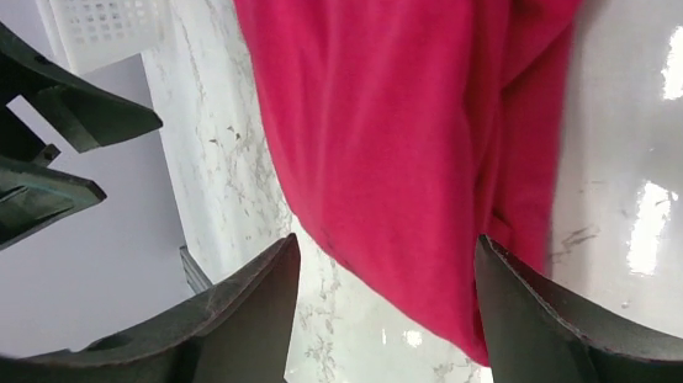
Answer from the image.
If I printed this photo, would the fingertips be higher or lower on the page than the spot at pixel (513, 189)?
lower

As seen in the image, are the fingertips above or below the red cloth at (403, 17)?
below

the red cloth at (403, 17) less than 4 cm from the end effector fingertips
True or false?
false

